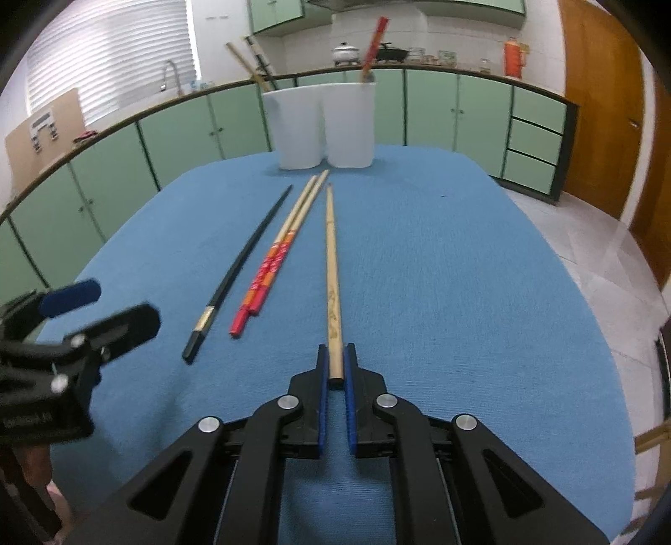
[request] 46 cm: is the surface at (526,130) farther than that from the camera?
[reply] Yes
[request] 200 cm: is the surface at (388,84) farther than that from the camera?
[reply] No
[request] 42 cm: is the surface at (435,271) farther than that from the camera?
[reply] No
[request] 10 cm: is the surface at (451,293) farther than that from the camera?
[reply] Yes
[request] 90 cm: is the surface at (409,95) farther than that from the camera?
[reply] Yes
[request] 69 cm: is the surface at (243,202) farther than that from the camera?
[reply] No
